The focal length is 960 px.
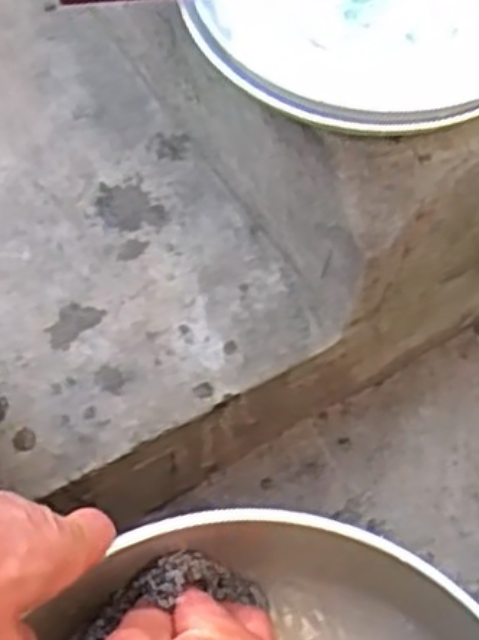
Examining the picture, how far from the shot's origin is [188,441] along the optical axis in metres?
0.59

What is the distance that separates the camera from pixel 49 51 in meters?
0.73

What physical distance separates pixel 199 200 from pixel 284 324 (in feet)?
0.37

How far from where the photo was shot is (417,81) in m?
0.54

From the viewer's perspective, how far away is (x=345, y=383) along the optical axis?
671 mm

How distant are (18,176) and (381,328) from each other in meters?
0.27

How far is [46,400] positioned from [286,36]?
252 mm

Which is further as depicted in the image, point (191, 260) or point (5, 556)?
point (191, 260)

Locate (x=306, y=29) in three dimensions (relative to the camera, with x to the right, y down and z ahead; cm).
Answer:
(3.6, -15.5, 51.6)

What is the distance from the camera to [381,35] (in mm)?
533

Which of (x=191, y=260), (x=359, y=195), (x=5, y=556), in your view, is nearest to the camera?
(x=5, y=556)

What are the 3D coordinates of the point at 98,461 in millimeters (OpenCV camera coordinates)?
(-83, 84, 563)

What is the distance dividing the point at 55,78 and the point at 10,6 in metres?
0.09

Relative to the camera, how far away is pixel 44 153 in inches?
26.79

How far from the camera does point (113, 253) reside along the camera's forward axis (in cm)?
63.7

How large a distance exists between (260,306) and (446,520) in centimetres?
20.3

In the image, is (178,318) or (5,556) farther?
(178,318)

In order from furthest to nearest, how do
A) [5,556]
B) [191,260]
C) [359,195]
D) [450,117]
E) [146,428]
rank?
[191,260] > [146,428] > [359,195] > [450,117] > [5,556]

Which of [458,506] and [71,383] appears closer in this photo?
[71,383]

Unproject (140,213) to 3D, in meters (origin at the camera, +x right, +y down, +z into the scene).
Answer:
(-0.067, -0.072, 0.653)

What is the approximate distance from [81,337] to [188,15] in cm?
21.6

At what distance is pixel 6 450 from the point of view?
0.56 m

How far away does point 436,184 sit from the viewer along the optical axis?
507 mm
